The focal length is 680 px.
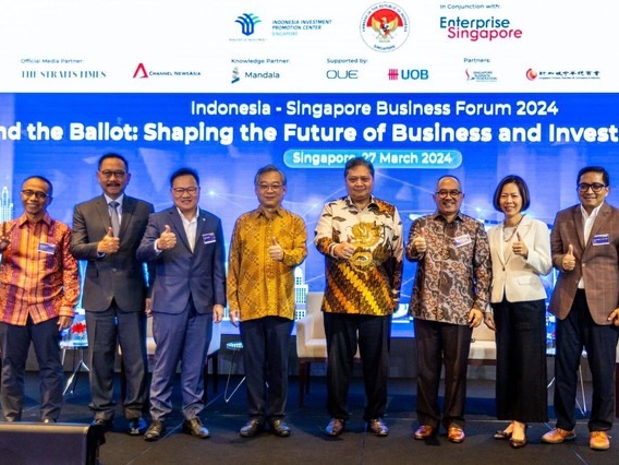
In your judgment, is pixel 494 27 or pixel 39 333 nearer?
pixel 39 333

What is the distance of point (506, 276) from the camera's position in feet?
11.7

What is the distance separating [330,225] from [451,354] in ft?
3.11

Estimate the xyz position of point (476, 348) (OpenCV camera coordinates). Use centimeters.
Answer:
(115, 80, 465)

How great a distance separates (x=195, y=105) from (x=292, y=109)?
0.82 metres

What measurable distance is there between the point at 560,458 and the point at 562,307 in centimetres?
77

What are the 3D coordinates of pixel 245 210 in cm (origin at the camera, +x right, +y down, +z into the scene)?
(-54, -19, 574)

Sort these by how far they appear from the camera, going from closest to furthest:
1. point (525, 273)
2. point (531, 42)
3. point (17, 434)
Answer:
point (17, 434) → point (525, 273) → point (531, 42)

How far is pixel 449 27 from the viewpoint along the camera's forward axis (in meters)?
5.50

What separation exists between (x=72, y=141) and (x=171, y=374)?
114 inches

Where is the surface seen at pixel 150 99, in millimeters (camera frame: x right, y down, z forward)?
(-1343, -1122, 5741)

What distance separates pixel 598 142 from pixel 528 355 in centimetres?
267

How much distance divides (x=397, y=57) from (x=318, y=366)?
8.70 feet

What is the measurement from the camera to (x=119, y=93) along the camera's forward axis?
5.75 meters

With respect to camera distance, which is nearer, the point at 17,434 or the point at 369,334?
the point at 17,434

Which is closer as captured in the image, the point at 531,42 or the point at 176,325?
the point at 176,325

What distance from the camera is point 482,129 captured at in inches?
219

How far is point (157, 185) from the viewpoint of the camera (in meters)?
5.76

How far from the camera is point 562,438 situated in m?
3.68

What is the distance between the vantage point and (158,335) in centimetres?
370

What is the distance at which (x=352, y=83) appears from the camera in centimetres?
558

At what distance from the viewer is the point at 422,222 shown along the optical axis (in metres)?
3.72

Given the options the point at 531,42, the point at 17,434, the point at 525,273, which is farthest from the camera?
the point at 531,42
